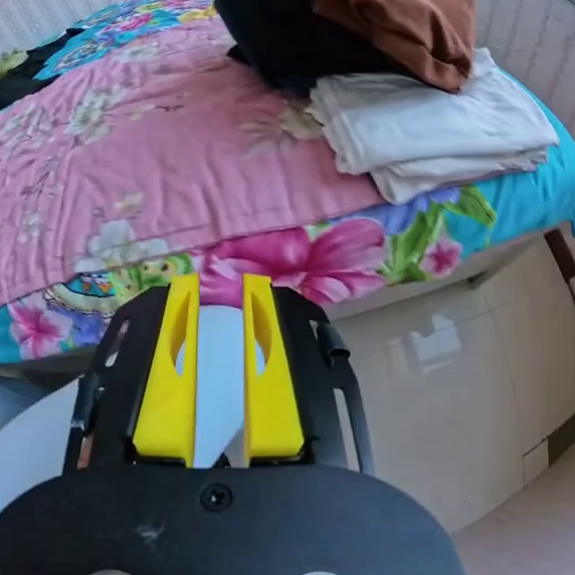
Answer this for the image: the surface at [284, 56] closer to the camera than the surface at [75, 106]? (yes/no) Yes.
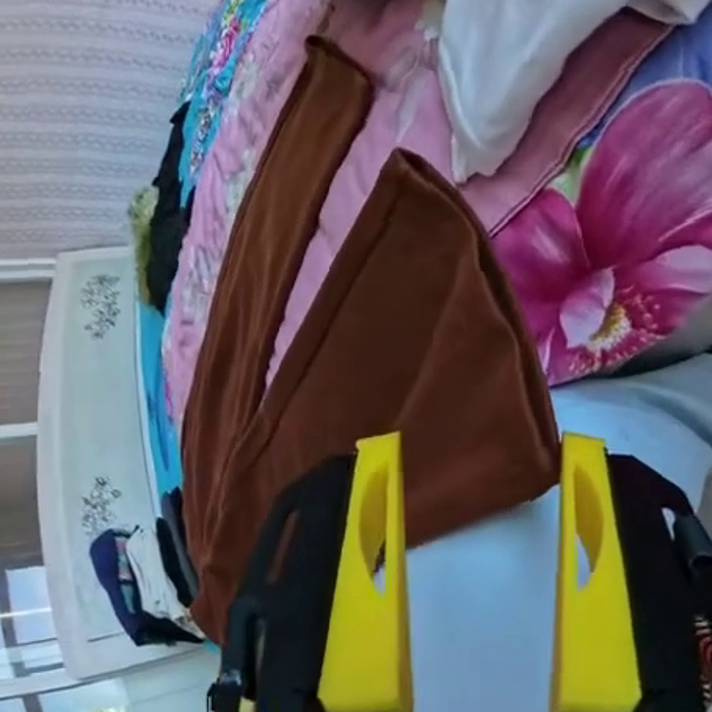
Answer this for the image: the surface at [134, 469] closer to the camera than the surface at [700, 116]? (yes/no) No.
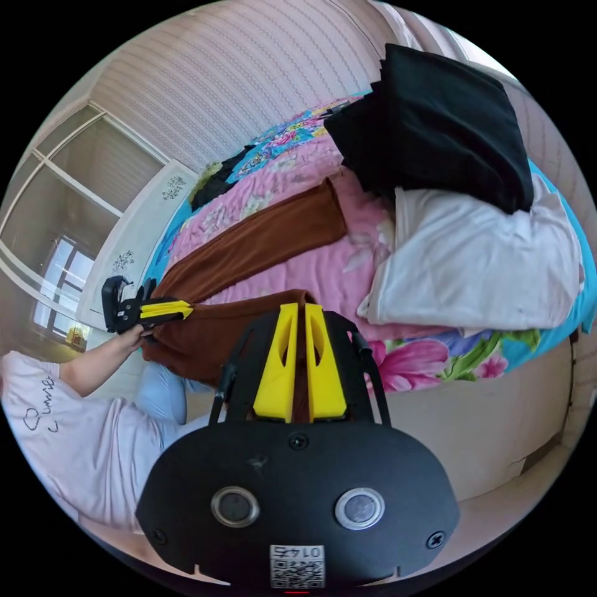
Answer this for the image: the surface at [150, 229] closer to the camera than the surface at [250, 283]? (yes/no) No.
